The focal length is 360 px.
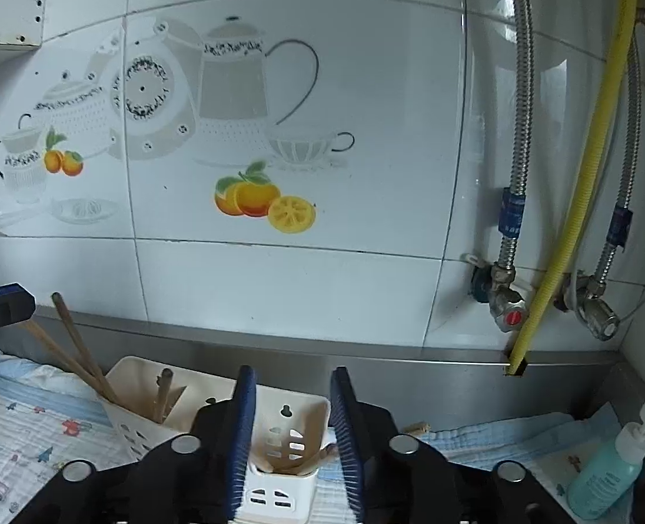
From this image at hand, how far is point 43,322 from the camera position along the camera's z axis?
38.7cm

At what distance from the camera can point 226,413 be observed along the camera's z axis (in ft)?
0.285

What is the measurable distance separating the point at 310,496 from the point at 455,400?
0.219 metres

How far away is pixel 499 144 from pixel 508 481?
323 mm

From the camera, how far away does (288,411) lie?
28.8cm

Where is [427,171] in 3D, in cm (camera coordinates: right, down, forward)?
(10.0, -8.6, 32.5)

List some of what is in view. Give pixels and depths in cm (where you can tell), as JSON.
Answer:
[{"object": "patterned cloth", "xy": [14, 475], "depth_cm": 25.2}, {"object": "white holder", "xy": [285, 451], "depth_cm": 28.6}, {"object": "tiled wall", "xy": [261, 269], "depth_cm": 37.2}, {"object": "teal soap bottle", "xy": [614, 469]}]

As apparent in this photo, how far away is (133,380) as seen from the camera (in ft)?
0.958

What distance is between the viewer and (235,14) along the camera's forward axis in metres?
0.271

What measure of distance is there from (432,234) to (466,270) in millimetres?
56

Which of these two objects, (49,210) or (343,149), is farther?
(49,210)

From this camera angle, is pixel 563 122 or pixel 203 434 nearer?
pixel 203 434

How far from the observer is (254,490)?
254 mm

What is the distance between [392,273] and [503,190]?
0.475ft

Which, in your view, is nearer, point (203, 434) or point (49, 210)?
point (203, 434)

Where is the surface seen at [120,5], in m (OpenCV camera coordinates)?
(-0.198, -0.272, 0.260)

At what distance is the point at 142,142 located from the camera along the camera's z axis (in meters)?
0.321

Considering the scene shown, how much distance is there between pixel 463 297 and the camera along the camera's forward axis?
0.374 metres
